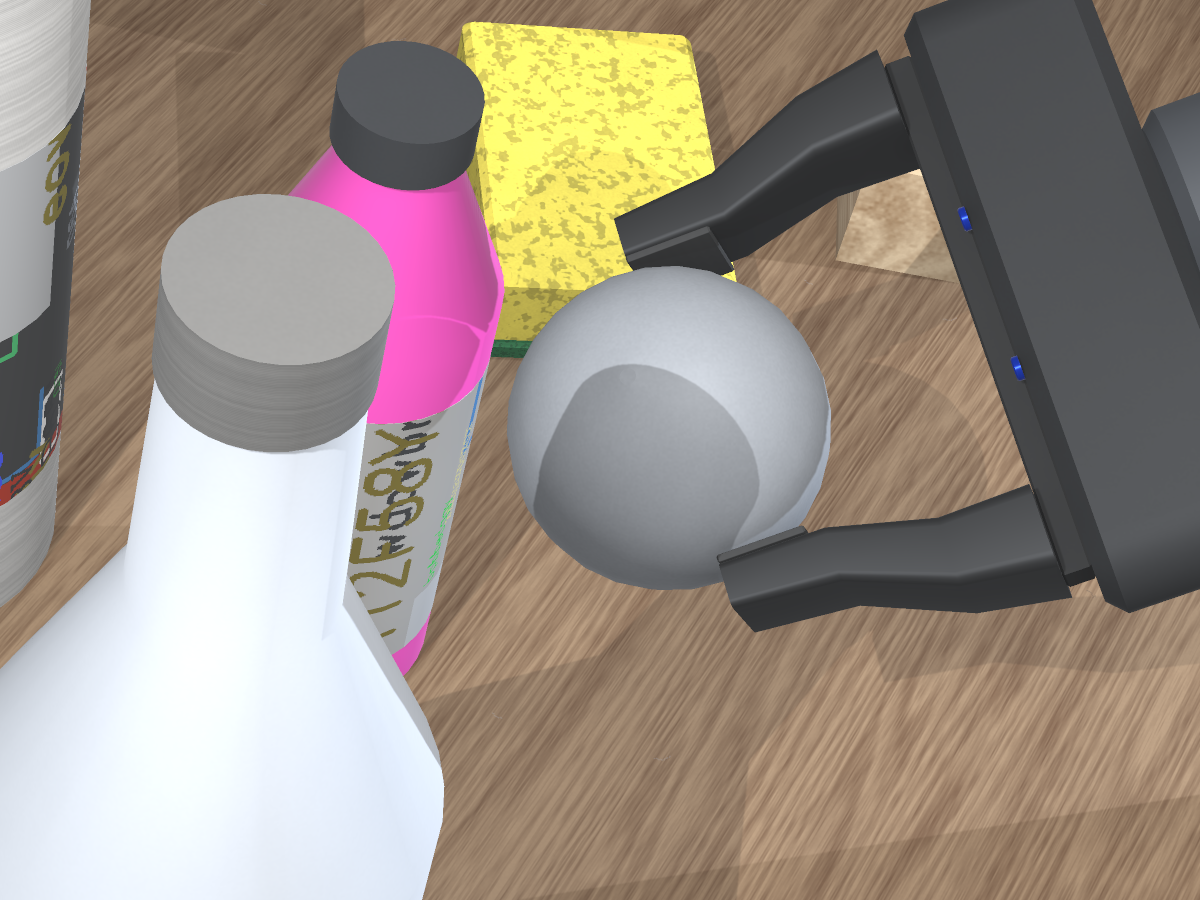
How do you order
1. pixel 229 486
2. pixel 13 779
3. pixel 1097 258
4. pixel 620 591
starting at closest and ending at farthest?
1. pixel 229 486
2. pixel 13 779
3. pixel 1097 258
4. pixel 620 591

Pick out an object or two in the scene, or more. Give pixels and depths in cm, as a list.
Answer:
- ball (667, 426): 56.7 cm

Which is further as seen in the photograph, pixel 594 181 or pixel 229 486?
pixel 594 181

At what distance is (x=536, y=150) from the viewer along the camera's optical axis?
0.793 meters

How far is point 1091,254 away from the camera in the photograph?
57.3cm

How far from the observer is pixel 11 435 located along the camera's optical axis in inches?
25.70

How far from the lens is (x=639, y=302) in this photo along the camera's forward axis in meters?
0.579

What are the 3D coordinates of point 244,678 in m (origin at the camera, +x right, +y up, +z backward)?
(-0.050, -0.032, -0.411)

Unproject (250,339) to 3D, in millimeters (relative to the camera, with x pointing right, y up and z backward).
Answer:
(-44, 14, -365)

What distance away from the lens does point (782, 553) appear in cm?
57.3

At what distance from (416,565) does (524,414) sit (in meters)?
0.095

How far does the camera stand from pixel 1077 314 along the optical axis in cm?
57.0

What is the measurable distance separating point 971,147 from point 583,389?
0.093 meters

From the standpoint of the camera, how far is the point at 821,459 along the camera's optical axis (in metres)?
0.589

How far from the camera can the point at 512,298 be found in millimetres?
764

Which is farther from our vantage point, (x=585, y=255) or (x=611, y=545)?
(x=585, y=255)

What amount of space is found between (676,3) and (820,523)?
0.203 metres

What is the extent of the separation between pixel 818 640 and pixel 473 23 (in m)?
0.208
